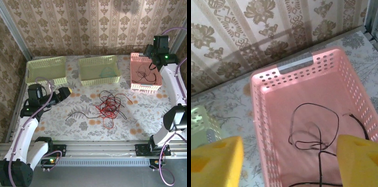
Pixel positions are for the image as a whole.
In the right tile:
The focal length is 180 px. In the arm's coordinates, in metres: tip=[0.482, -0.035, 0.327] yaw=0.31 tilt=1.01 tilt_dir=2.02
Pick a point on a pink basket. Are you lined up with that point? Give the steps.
Pink basket: at (264, 118)
Spot straight below the gripper: (322, 175)
Error right in the picture ~ -0.111 m
Error up in the picture ~ 0.112 m
Picture right, in the arm's axes = (cos(yaw), sin(yaw)) = (cos(0.31), sin(0.31)) = (0.952, 0.305)
Picture up, in the arm's axes = (-sin(yaw), cos(yaw)) = (-0.305, 0.952)
Move = error right * picture right + error up * picture up = -0.111 * (0.952, 0.305) + 0.112 * (-0.305, 0.952) = (-0.140, 0.073) m
Target = tip + move = (0.482, -0.035) + (-0.140, 0.073) = (0.342, 0.038) m
Length of the move = sqrt((-0.140)**2 + 0.073**2) = 0.158 m
Lined up (within 0.02 m)? 0.158 >= 0.02, so no
